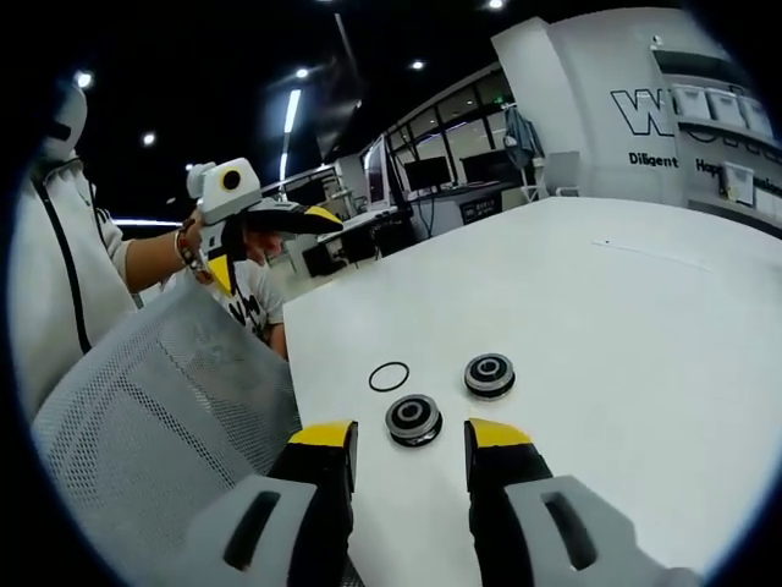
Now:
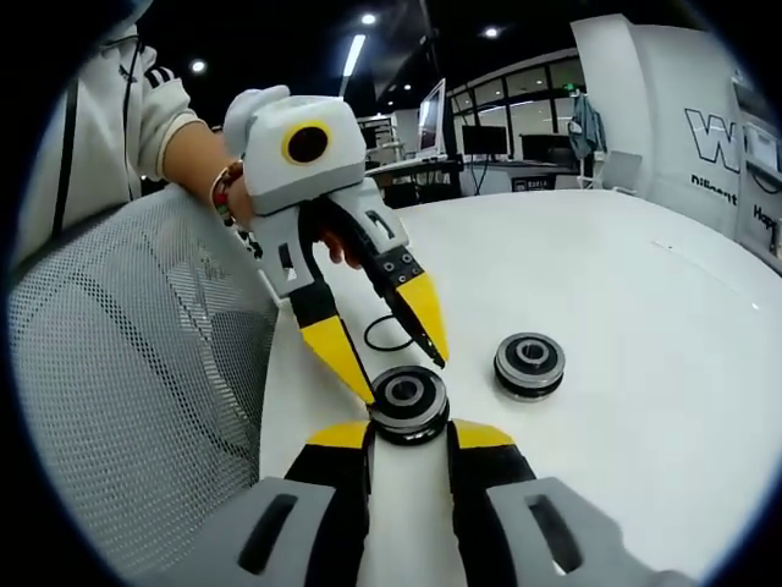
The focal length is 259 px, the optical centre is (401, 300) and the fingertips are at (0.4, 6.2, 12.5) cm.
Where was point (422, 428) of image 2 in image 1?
[425, 432]
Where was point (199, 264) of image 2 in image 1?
[210, 352]
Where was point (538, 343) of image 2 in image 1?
[491, 360]
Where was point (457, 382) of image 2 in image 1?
[441, 398]
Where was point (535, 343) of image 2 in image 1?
[490, 360]
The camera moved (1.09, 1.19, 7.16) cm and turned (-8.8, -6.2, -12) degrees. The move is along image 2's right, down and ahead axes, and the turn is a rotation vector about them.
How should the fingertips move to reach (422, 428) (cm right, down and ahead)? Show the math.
Same point in image 1: (425, 432)
Lens distortion: too large to triangulate
Depth ≈ 11.0 cm
Right of the camera ≈ 1.0 cm
Down from the camera ≈ 6.0 cm
From the fingertips = (right, down, depth) − fingertips = (1.0, 6.0, 11.0) − (0.4, 6.2, 12.5) = (0.6, -0.2, -1.5) cm
Would closing now pinch that exact spot? yes
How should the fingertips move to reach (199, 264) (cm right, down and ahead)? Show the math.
Same point in image 1: (210, 352)
Lens distortion: too large to triangulate
Depth ≈ 18.7 cm
Right of the camera ≈ -19.0 cm
Down from the camera ≈ -3.3 cm
From the fingertips = (right, down, depth) − fingertips = (-19.0, -3.3, 18.7) − (0.4, 6.2, 12.5) = (-19.4, -9.5, 6.2) cm
Would closing now pinch that exact spot? no
